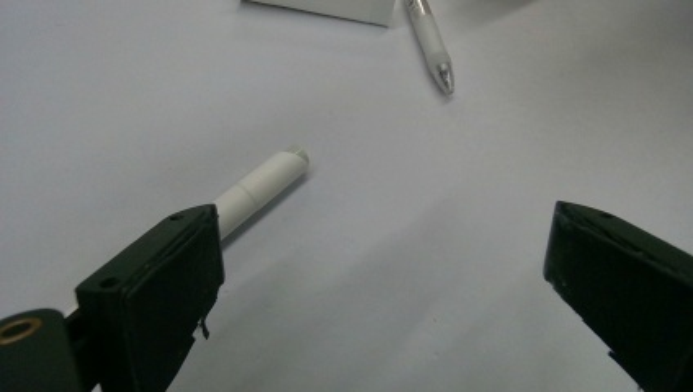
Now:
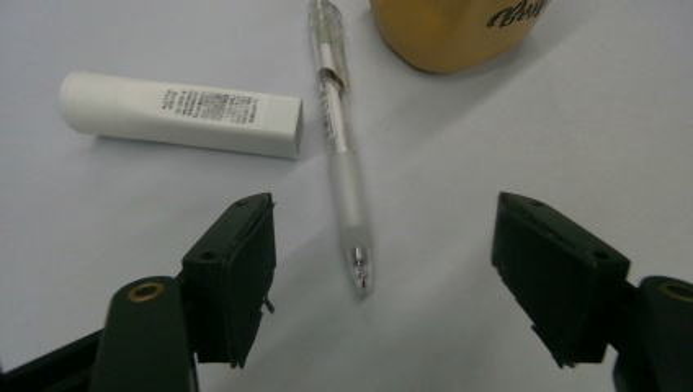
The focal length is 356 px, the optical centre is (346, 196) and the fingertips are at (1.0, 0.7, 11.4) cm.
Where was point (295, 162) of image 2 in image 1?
[386, 28]
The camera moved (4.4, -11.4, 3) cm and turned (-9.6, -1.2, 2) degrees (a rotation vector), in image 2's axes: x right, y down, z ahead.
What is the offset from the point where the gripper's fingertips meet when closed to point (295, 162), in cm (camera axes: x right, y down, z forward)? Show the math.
In image 1: (386, 28)
Lens distortion: small
Corrected for the turn = (386, 28) rotated by (9.6, 1.2, -2) degrees = (390, -54)
Parallax in y = -54 − 162 = -216 px
Pixels from centre = -54 − 196 = -250 px
Depth = (focal length × move down − pixels from centre × move ahead) / parallax = (356 × (-11.4) − (-250) × 3) / (-216) = (-4058.4 − (-750)) / (-216) = -3308.4 / (-216) = 15.3 cm
Right of the camera = (x − centre x) × depth / focal length = (295 − 346) × 15.3 / 356 = -2.2 cm
Down from the camera = (y − centre y) × depth / focal length = (162 − 196) × 15.3 / 356 = -1.5 cm
From the fingertips = (right, down, depth) − fingertips = (-2.2, -1.5, 15.3) − (1.0, 0.7, 11.4) = (-3.2, -2.2, 3.9) cm
Between the fingers? no
